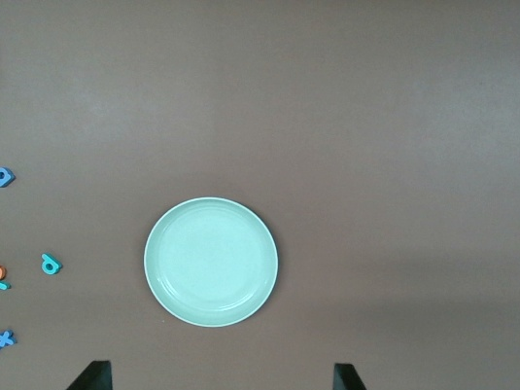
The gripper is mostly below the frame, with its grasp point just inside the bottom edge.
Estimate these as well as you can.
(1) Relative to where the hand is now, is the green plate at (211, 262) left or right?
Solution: My answer: left.
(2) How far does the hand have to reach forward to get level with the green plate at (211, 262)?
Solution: Around 0.415 meters forward.
